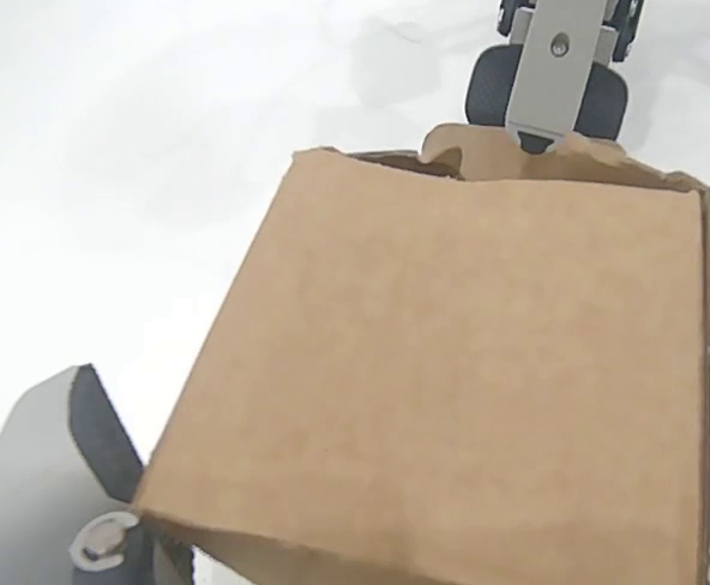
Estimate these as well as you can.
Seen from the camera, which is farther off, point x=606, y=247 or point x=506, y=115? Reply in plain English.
Point x=506, y=115 is further away.
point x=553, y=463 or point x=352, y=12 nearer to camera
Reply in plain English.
Pretty sure it's point x=553, y=463.
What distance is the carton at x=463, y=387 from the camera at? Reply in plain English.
Somewhere near 0.08 m.
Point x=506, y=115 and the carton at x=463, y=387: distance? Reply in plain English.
About 0.14 m, straight-line.
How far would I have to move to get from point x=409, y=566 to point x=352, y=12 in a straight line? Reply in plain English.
Straight line: 0.31 m.
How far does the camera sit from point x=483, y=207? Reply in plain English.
Roughly 0.11 m.
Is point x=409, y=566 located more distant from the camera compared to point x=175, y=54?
Nope
